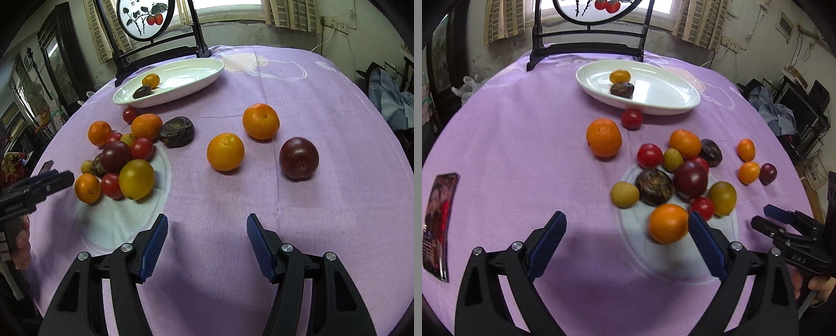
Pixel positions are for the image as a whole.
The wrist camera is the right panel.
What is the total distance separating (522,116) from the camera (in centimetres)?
21.3

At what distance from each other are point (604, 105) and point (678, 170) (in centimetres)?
17.5

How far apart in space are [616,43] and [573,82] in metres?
0.243

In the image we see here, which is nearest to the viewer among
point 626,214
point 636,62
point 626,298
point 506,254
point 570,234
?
point 506,254

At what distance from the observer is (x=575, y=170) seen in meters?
0.175

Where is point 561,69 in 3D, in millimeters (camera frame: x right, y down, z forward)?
(-167, -261, 329)

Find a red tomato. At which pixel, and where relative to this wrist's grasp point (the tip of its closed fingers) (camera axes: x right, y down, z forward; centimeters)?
(632,118), offset (0.9, -10.7, 8.4)

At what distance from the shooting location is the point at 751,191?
0.200 m

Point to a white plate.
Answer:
[681,104]

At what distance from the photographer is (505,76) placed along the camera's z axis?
290mm

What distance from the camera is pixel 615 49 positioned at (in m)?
0.397

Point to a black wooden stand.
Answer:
[587, 48]

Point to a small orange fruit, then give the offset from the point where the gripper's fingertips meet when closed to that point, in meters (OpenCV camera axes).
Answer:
(620, 76), offset (-0.012, -0.218, 0.143)

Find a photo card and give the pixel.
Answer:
(438, 227)

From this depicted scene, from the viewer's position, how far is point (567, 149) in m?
0.190

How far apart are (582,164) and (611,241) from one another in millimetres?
94

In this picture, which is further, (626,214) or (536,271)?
(626,214)

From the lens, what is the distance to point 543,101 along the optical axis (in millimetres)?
243

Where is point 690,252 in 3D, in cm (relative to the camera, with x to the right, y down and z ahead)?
(6.5, 8.4, 13.9)

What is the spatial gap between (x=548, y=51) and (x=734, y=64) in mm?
1341

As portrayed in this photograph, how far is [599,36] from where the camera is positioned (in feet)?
2.527

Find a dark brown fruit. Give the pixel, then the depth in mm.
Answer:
[621,89], 244 mm

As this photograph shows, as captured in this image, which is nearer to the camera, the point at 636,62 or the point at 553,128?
the point at 553,128
